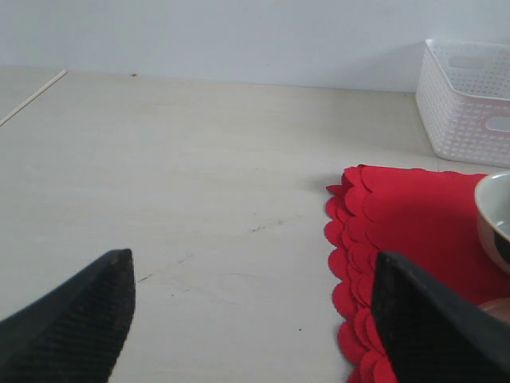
The gripper lines up with the red cloth at pixel column 417, row 213 by moving to the right.
Along the image's vertical axis, the red cloth at pixel column 417, row 213 is displaced from the white perforated basket at pixel column 463, row 95 in this direction: down.
From the jaws, the white perforated basket at pixel column 463, row 95 is off to the right as seen in the photo.
As seen in the photo, from the bowl at pixel column 492, row 189 the gripper is off to the left.
The vertical direction in the picture that takes the white perforated basket at pixel column 463, row 95 to the bowl at pixel column 492, row 189 is down.
